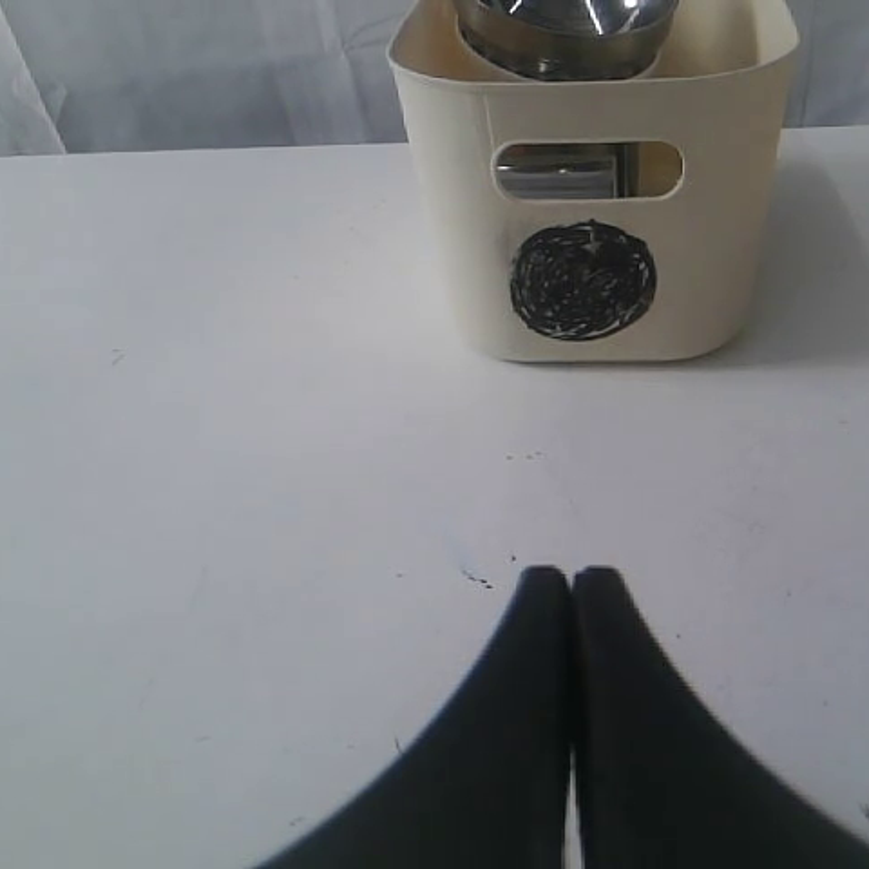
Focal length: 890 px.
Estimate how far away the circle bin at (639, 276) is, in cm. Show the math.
Physical span ≈ 15.6 cm
Opposite edges: (420, 181), (772, 181)
Span in the image = 772 - 420 = 352 px
Depth = focal length * physical span / span in the image = 890 * 15.6 / 352 = 39.4 cm
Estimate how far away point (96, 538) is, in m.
0.354
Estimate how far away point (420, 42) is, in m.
0.433
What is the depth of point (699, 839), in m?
0.062
